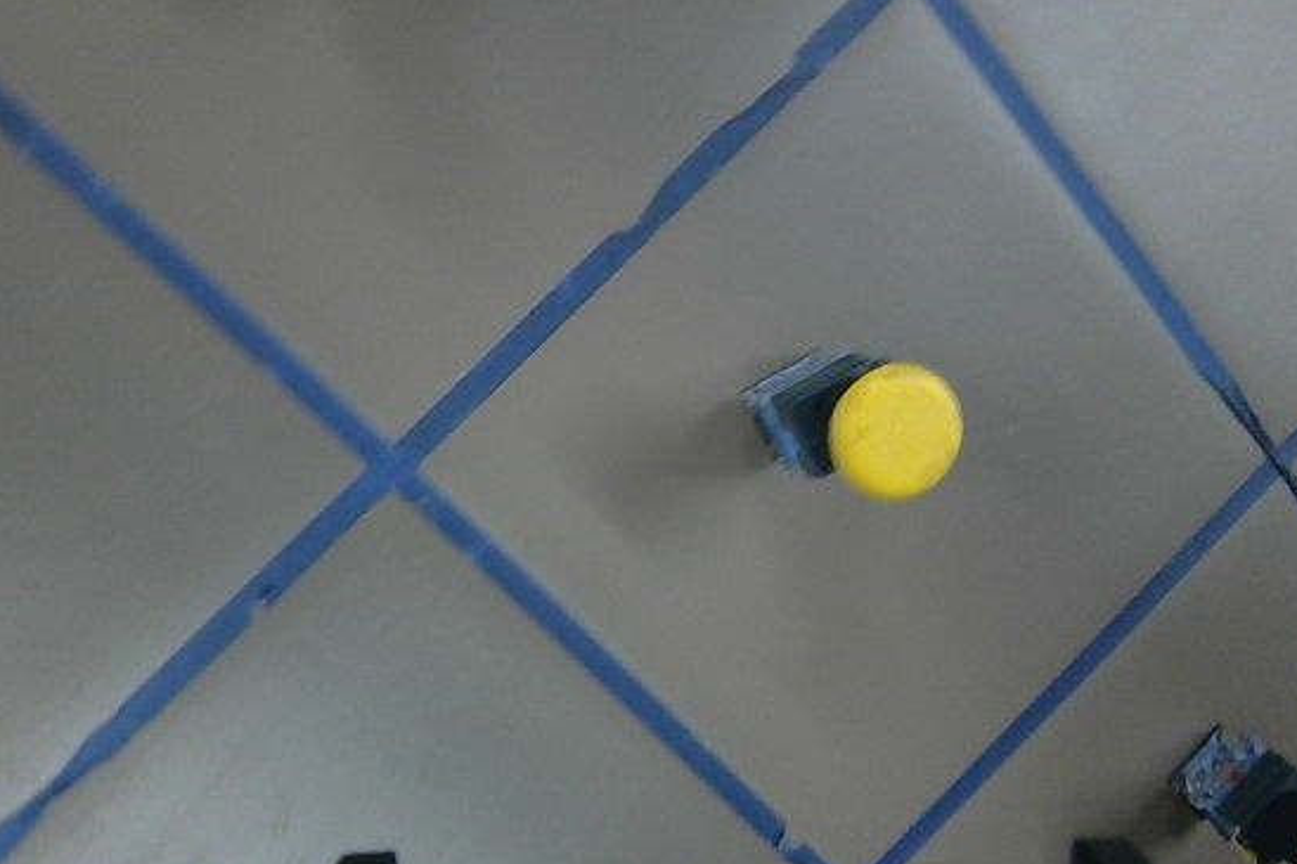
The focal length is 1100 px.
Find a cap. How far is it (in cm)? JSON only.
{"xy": [895, 424], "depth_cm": 29.6}
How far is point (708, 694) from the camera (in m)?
0.38
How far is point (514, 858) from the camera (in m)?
0.38
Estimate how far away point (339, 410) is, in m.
0.34
